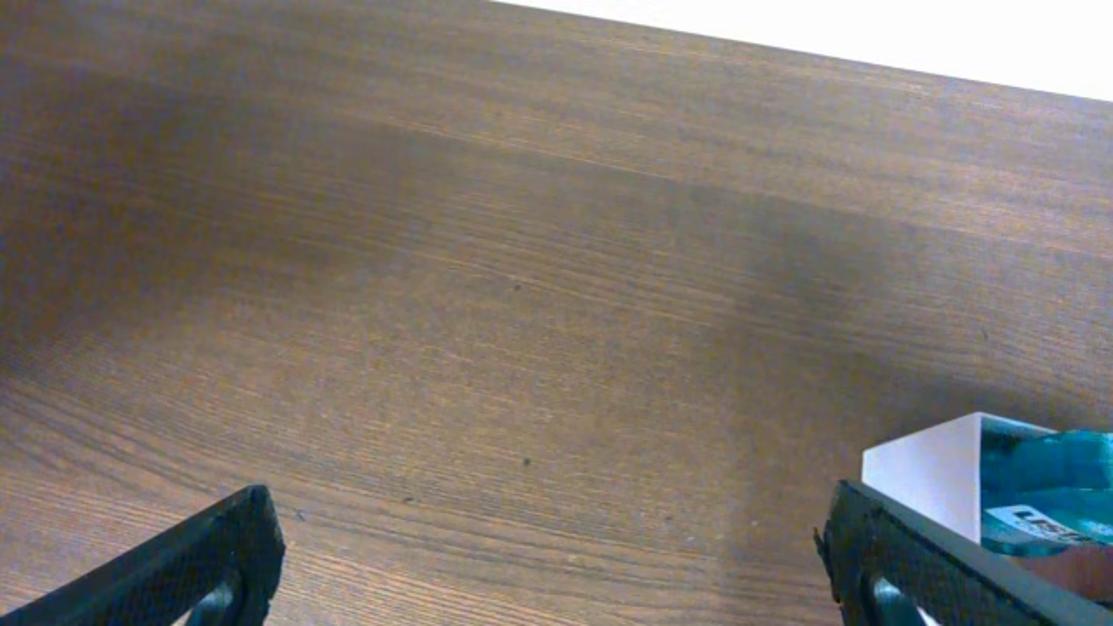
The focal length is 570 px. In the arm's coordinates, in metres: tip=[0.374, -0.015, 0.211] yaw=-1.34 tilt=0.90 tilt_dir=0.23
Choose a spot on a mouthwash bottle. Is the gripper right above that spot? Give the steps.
Mouthwash bottle: at (1046, 472)
Spot straight below the gripper: (554, 558)
Offset right in the picture ≈ 0.183 m
Offset up in the picture ≈ 0.028 m
Picture right, in the arm's axes = (cos(yaw), sin(yaw)) = (cos(-1.34), sin(-1.34)) = (0.229, -0.973)
Picture up, in the arm's axes = (-sin(yaw), cos(yaw)) = (0.973, 0.229)
Move = offset right * picture right + offset up * picture up = 0.183 * (0.229, -0.973) + 0.028 * (0.973, 0.229) = (0.069, -0.172) m
Target = tip + move = (0.374, -0.015) + (0.069, -0.172) = (0.443, -0.187) m
Distance to move = sqrt(0.069^2 + (-0.172)^2) = 0.185 m
Lined up (within 0.02 m)? 0.185 >= 0.02, so no
